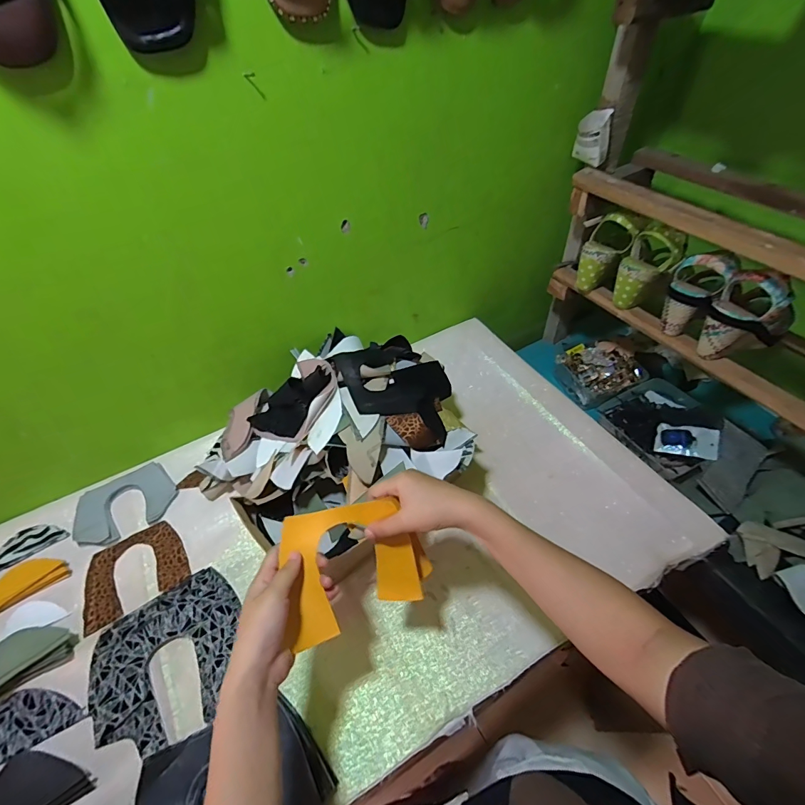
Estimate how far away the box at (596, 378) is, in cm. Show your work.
Opposite edges: (565, 390), (634, 353)
Physical size across the view ≈ 18.2 cm
Size in pixels = √((634 − 565)² + (390 − 353)²) = 78 px
Focal length ≈ 410 px
Depth = focal length × physical size / size in pixels = 410 × 18.2 / 78 = 95.7 cm
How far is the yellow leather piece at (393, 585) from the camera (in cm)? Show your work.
Opposite edges: (286, 629), (431, 566)
Physical size across the view ≈ 16.6 cm
Size in pixels = √((431 − 286)² + (629 − 566)²) = 158 px
Depth = focal length × physical size / size in pixels = 410 × 16.6 / 158 = 43.1 cm
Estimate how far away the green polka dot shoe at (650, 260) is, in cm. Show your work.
Opposite edges: (682, 233), (615, 306)
Physical size across the view ≈ 18.0 cm
Size in pixels = √((682 − 615)² + (306 − 233)²) = 99 px
Depth = focal length × physical size / size in pixels = 410 × 18.0 / 99 = 74.5 cm
